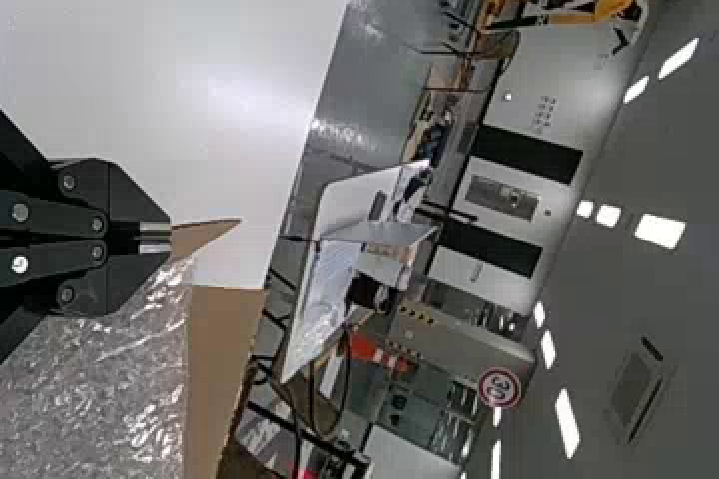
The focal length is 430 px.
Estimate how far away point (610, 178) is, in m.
7.478
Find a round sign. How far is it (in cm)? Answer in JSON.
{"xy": [500, 390], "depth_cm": 464.9}
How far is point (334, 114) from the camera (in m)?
2.683
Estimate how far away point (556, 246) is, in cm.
950.9
